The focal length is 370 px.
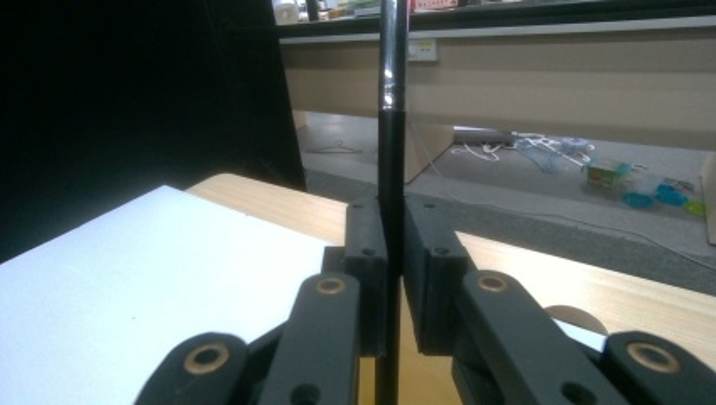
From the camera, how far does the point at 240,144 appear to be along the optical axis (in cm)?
130.6

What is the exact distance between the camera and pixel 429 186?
170.2 centimetres

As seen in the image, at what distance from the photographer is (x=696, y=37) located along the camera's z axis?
3.145 feet

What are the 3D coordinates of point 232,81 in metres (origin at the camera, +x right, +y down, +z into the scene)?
(-0.414, -0.405, 1.215)

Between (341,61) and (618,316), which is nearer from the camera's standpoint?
(618,316)

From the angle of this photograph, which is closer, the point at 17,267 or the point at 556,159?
the point at 17,267

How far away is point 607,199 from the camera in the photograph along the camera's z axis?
145.7cm

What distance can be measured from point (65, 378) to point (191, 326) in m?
0.090

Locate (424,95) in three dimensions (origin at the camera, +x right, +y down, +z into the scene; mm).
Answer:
(269, -430, 1452)

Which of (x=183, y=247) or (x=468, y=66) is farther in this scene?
(x=468, y=66)

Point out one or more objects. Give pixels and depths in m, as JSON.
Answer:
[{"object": "black pen", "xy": [389, 137], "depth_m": 0.096}]

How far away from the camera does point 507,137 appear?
1943mm

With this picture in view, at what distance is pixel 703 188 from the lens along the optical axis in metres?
1.396

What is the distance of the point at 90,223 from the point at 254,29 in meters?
0.888

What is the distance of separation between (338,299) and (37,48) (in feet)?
3.714

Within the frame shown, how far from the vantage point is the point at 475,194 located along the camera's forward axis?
1596 mm

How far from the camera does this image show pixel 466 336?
0.069 m

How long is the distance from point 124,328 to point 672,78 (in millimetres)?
1392
